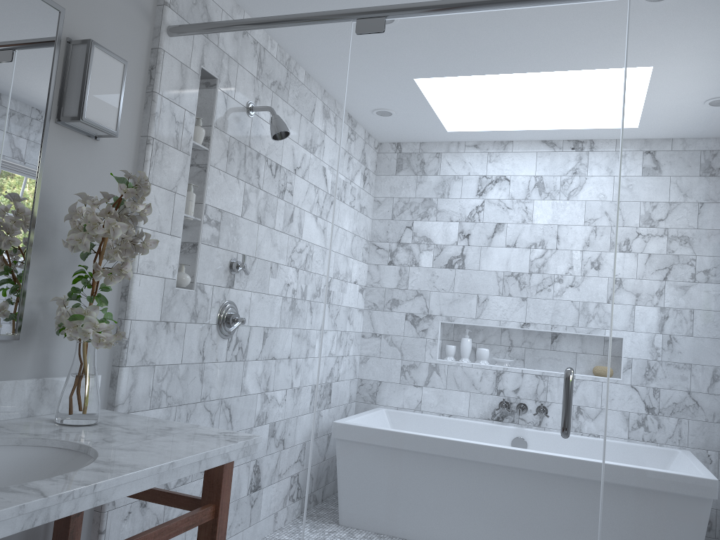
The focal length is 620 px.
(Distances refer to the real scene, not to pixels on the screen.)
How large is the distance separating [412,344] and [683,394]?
94.0 inches

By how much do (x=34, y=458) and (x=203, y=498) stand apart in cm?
45

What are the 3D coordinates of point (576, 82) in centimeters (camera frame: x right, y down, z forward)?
(232, -201, 668)

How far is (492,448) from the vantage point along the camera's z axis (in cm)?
464

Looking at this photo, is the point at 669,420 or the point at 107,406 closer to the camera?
the point at 107,406

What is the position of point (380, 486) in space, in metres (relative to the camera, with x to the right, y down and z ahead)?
(0.15, 1.66, 4.78)

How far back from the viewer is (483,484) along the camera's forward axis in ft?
15.0

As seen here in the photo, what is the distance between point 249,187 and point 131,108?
364cm

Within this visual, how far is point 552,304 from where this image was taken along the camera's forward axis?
5864mm

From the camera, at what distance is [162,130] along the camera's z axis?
576 cm

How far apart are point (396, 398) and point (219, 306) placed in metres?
1.87

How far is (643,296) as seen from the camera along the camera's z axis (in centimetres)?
576

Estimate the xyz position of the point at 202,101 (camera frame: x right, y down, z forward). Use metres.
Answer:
(-1.53, -1.64, 6.08)

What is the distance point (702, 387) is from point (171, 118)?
5.30m

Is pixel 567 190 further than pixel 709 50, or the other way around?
pixel 567 190

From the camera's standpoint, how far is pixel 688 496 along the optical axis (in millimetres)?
4385

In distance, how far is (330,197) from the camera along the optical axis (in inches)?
249

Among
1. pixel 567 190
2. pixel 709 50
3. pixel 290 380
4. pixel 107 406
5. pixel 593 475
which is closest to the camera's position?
pixel 107 406

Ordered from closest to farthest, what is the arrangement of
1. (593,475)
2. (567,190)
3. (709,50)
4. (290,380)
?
1. (593,475)
2. (290,380)
3. (709,50)
4. (567,190)

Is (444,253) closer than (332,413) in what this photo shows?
No

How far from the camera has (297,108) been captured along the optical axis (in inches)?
253

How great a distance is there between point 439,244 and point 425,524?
9.39 ft

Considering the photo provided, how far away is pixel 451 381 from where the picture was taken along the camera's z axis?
5725mm
